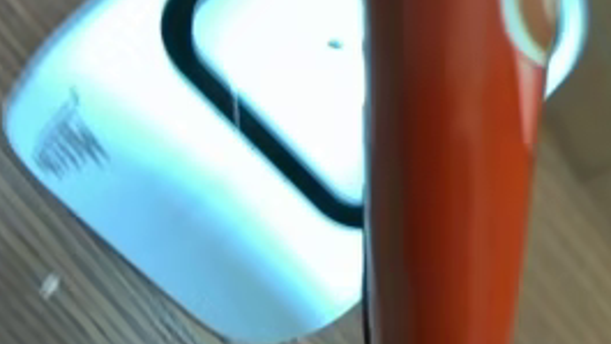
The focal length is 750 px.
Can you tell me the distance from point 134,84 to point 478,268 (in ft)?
0.372

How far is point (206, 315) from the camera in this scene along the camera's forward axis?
0.204 metres

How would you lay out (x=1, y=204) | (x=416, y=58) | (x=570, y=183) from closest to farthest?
(x=416, y=58) < (x=1, y=204) < (x=570, y=183)

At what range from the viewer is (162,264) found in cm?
19.7

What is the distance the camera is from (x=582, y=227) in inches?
10.87

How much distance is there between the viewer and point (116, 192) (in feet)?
0.602

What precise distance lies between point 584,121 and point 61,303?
191mm

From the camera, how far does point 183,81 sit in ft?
0.520

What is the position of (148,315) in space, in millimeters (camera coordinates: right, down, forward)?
(-40, 38, 209)

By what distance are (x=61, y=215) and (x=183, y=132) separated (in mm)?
63

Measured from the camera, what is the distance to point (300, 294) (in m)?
0.169

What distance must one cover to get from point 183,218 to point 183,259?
0.059 ft

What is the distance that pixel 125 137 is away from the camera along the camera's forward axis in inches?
6.45

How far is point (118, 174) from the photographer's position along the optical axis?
0.176 m

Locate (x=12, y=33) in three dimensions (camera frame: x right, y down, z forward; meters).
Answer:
(-0.074, -0.036, 0.211)

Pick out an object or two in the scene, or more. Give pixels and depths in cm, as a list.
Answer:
- white barcode scanner (227, 121): 16.1 cm
- flat red packet (441, 121): 5.4 cm

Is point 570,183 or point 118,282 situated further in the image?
point 570,183

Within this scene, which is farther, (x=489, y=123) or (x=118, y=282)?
(x=118, y=282)
